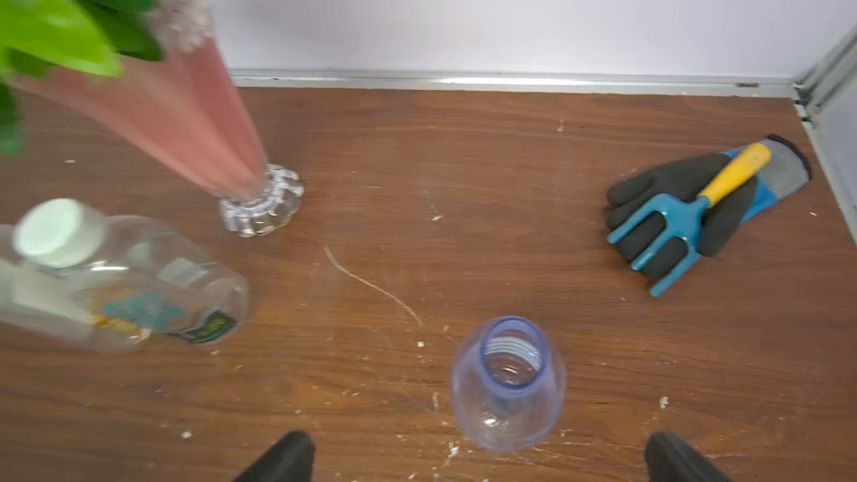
Say how far the tool tip is from the dark glove. Reply in plain English.
Answer: Something like 422 millimetres.
Must the jaws be moved left so they line up with the pink flower vase? (yes/no)
Answer: yes
Find the left/right offset of the white cap relative to the tips of the gripper. Reply in plain English.
Answer: My estimate is 263 millimetres left.
Check the wrist cam and decide if the hand goes up or down to aim at the pink flower vase. Reply in plain English.
Answer: Looks like up.
